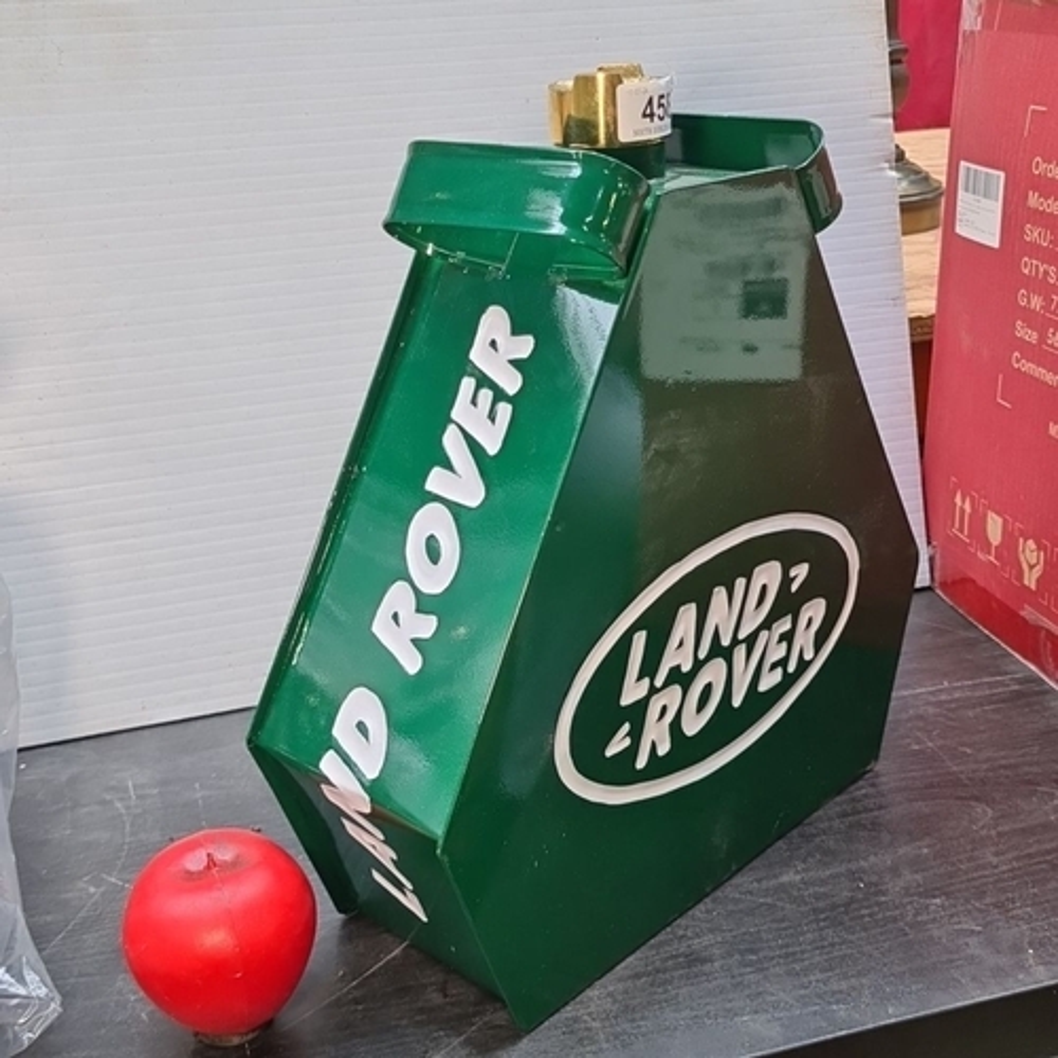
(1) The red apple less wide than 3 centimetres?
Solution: nope
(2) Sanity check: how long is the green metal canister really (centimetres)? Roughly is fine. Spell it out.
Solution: thirty-two centimetres
